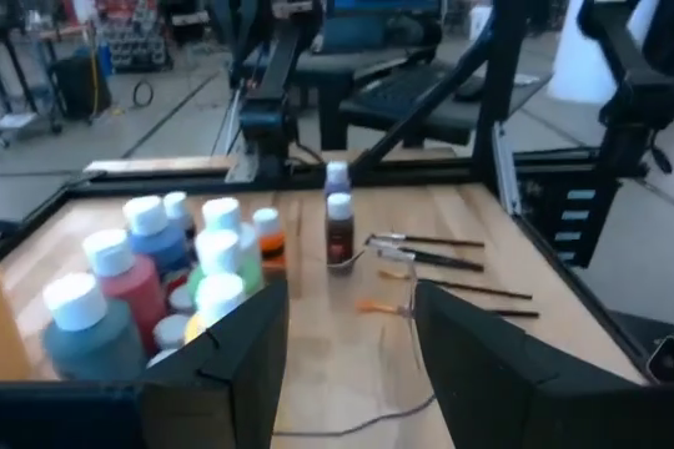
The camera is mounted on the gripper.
Question: Suppose the robot spins its wrist half a turn around the camera's viewing axis. Would the white cap @ (75, 299) then appear right or left of the small brown bottle @ (338, 201)?
A. left
B. right
Answer: B. right

Question: If this photo were printed on thin paper, held up to a light and viewed from the back, on which side would the white cap @ (75, 299) be: right or left?
A. right
B. left
Answer: A. right

Question: Would the white cap @ (75, 299) need a longer hook than the small brown bottle @ (338, 201) to pull it in to the camera?
A. yes
B. no
Answer: B. no

Question: Moving the small brown bottle @ (338, 201) and the white cap @ (75, 299) only sideways so that one eclipses the other as seen from the camera, which gets eclipsed, the white cap @ (75, 299) or the small brown bottle @ (338, 201)?
A. the white cap
B. the small brown bottle
Answer: B. the small brown bottle

